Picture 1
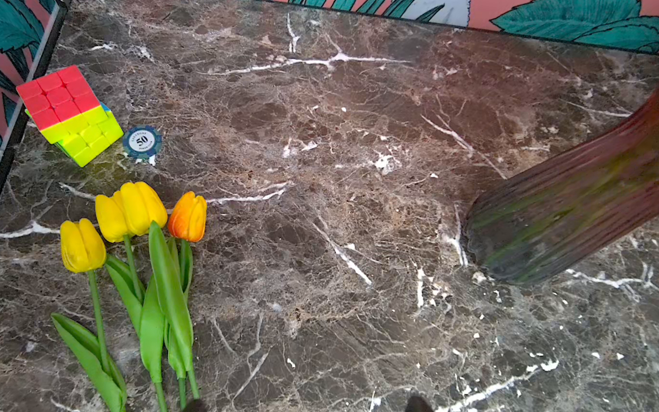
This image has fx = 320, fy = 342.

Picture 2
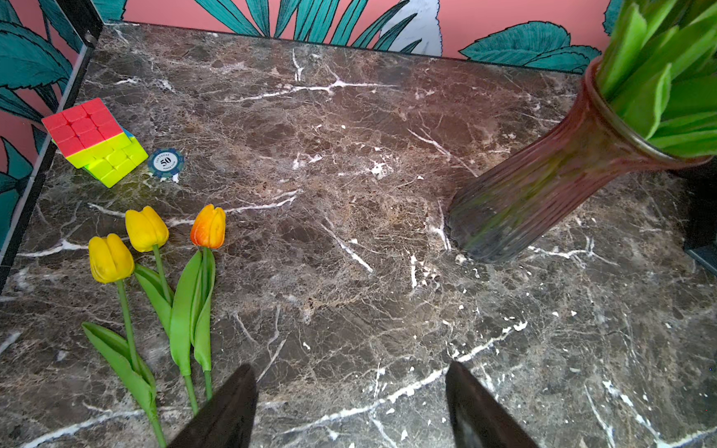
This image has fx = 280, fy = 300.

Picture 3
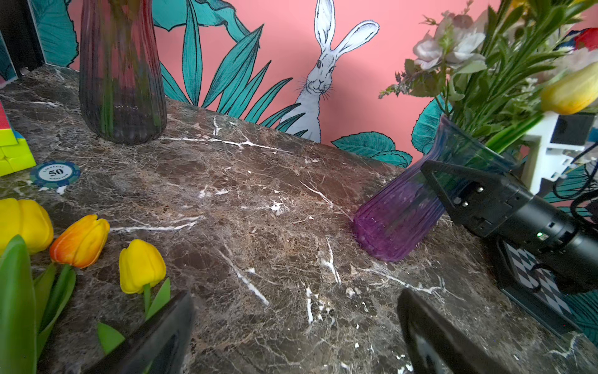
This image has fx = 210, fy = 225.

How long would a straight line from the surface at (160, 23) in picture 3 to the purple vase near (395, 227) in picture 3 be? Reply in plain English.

About 0.527m, straight-line.

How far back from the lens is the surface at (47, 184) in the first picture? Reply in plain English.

It's roughly 0.307m from the lens.

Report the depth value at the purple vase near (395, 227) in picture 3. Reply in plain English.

Maybe 0.316m.

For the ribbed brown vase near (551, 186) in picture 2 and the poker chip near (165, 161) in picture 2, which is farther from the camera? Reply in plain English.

the poker chip

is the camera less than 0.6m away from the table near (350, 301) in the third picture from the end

Yes

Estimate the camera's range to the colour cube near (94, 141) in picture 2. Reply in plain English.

Estimated at 0.271m.

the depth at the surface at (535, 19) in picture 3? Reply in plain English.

0.206m.

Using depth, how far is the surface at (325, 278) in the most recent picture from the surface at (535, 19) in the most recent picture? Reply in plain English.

Roughly 0.351m in a straight line.

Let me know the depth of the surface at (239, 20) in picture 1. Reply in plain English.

I'd say 0.456m.

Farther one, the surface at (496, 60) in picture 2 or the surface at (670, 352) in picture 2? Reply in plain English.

the surface at (496, 60) in picture 2

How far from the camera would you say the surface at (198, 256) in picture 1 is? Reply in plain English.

About 0.310m.

